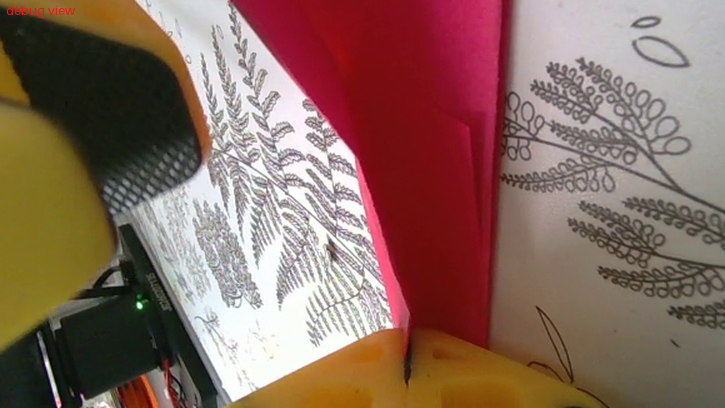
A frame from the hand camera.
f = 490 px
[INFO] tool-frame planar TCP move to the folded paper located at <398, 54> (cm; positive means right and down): [0, -6]
